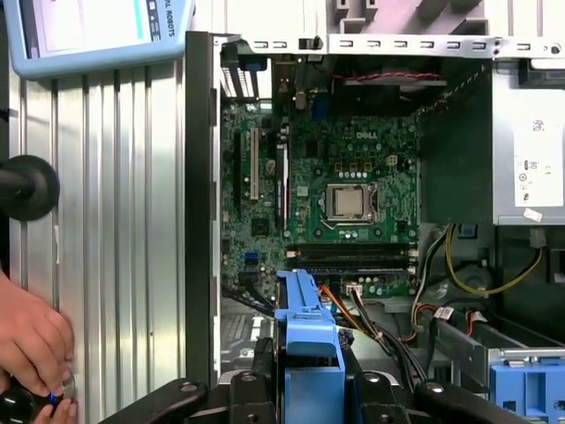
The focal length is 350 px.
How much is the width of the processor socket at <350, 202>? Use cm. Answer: 6.4
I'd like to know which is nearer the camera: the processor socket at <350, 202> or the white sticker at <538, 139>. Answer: white sticker
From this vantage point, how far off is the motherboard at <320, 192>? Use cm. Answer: 43.3
